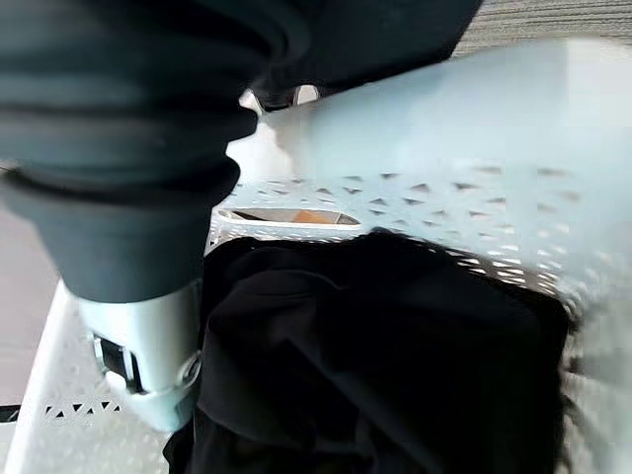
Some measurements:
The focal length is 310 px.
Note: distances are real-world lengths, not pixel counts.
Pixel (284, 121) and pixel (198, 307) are 6.5 cm apart.
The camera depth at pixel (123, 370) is 7.6 cm.
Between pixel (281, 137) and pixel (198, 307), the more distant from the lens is pixel (281, 137).
